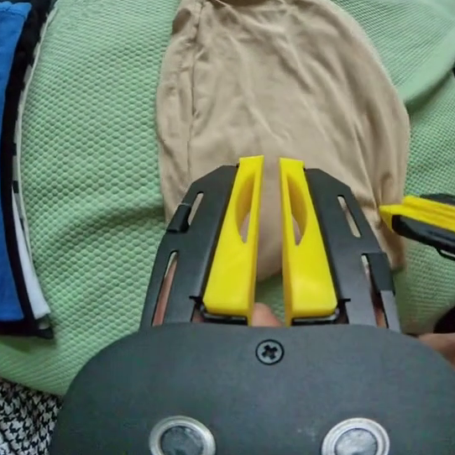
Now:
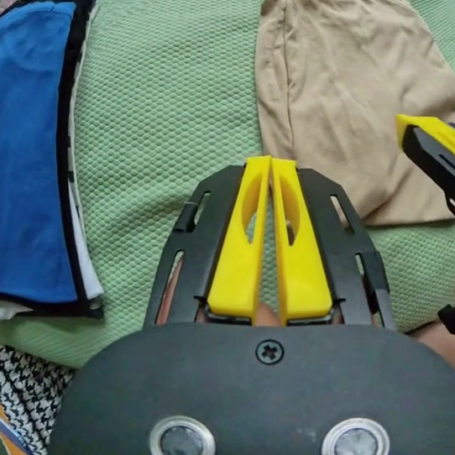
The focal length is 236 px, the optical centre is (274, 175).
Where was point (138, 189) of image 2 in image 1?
[80, 201]
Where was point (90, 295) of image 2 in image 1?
[37, 315]
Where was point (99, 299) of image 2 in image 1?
[47, 318]
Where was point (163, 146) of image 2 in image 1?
[106, 155]
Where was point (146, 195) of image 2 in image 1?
[88, 208]
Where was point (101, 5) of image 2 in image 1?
[61, 7]
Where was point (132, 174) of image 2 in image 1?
[75, 185]
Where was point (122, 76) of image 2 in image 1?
[71, 81]
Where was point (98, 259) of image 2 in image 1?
[44, 276]
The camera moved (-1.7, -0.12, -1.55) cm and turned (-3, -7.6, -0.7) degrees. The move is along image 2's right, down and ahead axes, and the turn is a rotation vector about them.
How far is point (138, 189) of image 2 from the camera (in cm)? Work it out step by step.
In image 1: (80, 201)
Lens distortion: too large to triangulate
Depth by eye ≈ 19.9 cm
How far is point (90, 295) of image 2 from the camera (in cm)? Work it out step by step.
In image 1: (37, 315)
Lens distortion: too large to triangulate
Depth by eye ≈ 16.4 cm
